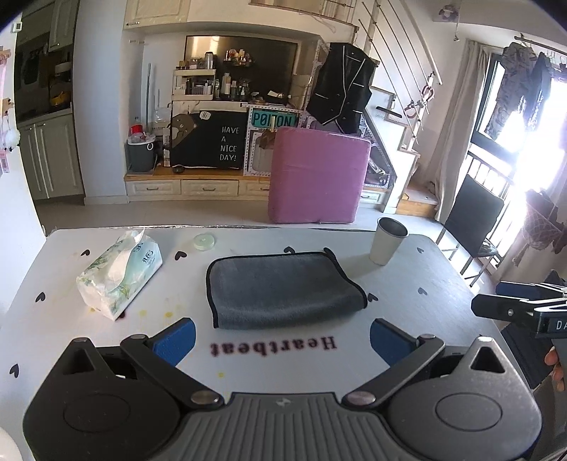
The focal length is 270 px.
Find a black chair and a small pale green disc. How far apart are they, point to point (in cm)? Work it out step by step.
Black chair: pixel (471, 227), depth ≈ 147.6 cm
Small pale green disc: pixel (205, 242), depth ≈ 59.9 cm
Gap in the image plane ≈ 149.3 cm
Depth gap = 147.6 - 59.9 = 87.7 cm
Straight-line distance = √(gap in the image plane² + depth gap²) = √(149.3² + 87.7²) = 173.2 cm
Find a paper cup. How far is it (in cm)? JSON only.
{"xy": [386, 245], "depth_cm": 60.3}
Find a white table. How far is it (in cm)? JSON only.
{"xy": [425, 312], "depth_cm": 54.0}
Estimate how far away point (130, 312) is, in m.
0.422
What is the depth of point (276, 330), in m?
0.456
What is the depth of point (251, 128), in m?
1.795
